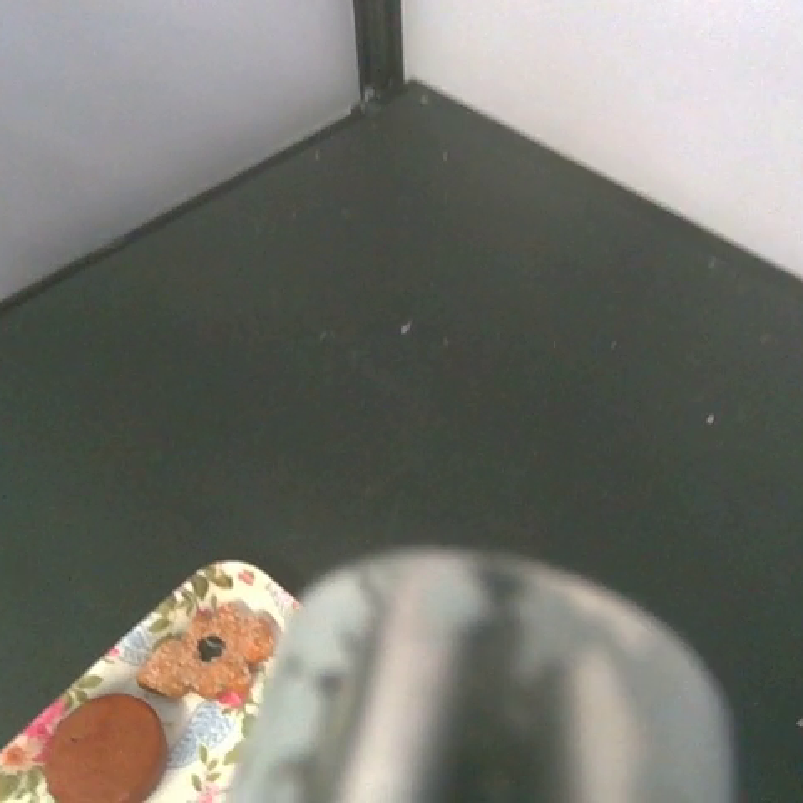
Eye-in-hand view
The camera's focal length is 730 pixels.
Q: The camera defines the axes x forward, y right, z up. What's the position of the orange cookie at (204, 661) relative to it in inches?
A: 11.7, -3.0, -4.2
